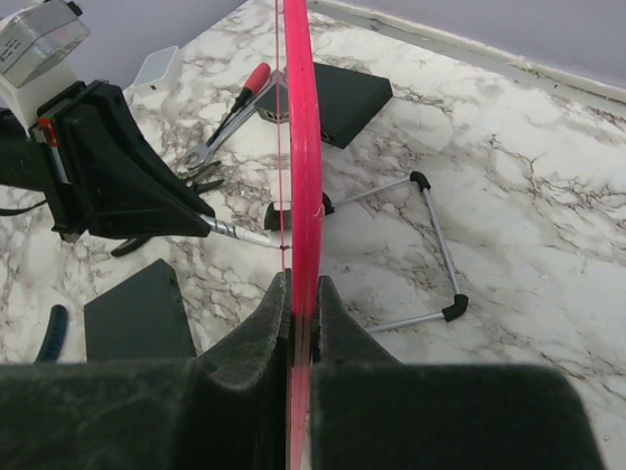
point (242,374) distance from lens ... 7 centimeters
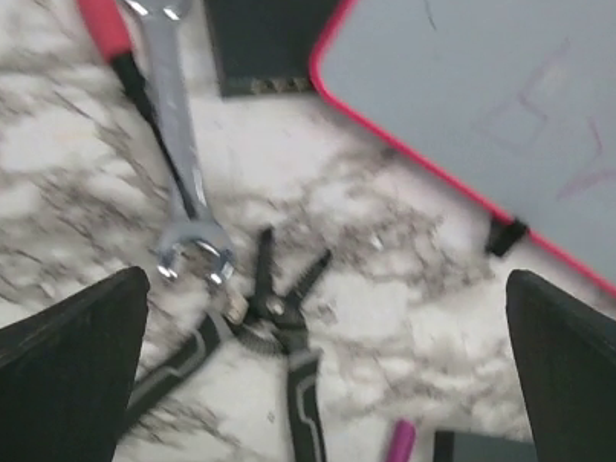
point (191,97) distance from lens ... 38 centimeters
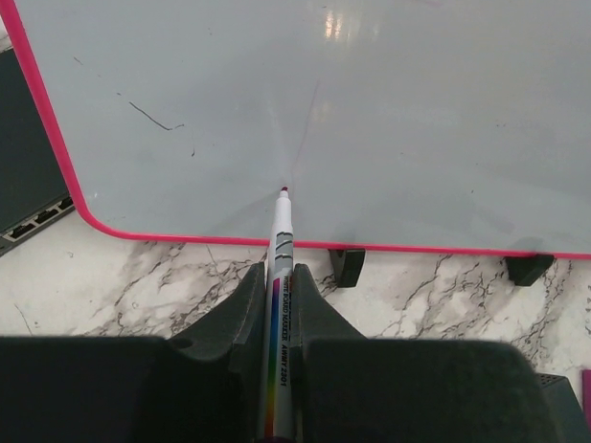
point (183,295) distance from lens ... 24 centimeters
